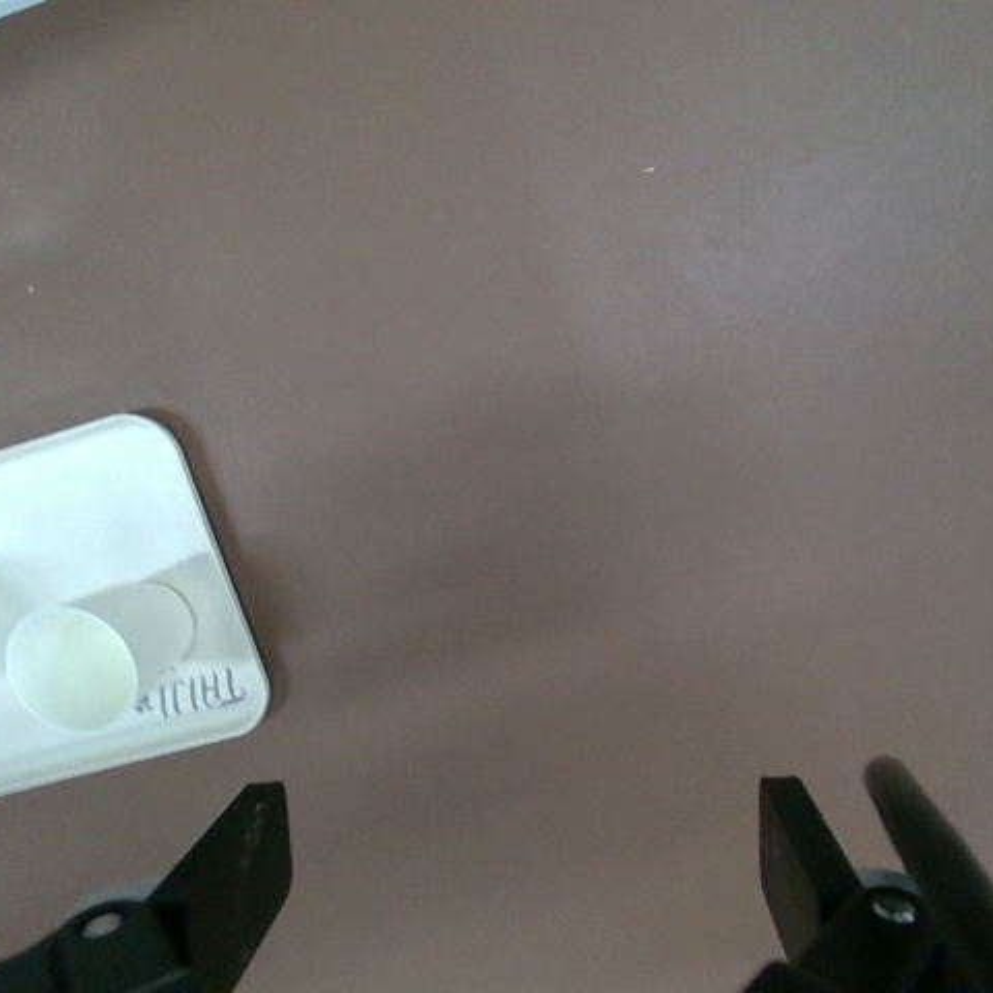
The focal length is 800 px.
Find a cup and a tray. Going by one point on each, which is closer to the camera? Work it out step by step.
Cup: pixel (71, 669), depth: about 45.4 cm
Tray: pixel (118, 497), depth: about 50.8 cm
Comparison: 45.4 < 50.8
Closer: cup
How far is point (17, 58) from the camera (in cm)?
46.0
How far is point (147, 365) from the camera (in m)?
0.494
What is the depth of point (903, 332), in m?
0.460
